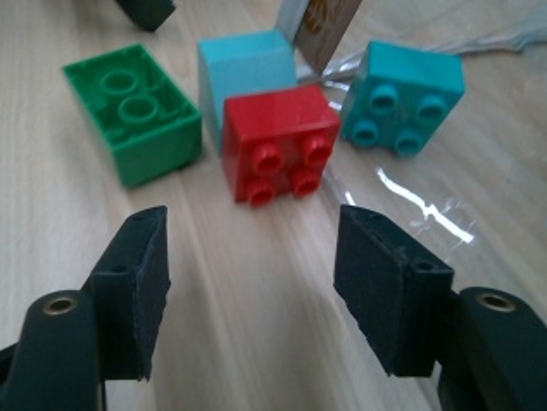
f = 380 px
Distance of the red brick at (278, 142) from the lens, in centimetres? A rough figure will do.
The red brick at (278, 142) sits about 11 centimetres away.
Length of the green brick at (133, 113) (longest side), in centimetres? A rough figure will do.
Roughly 5 centimetres.
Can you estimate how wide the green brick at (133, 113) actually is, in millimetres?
Around 29 millimetres, I'd say.
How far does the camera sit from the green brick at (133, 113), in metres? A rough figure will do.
It's about 0.13 metres away.
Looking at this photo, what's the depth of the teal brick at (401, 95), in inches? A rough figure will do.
That's 5 inches.
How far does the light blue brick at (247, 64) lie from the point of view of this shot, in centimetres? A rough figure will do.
Its depth is about 13 centimetres.
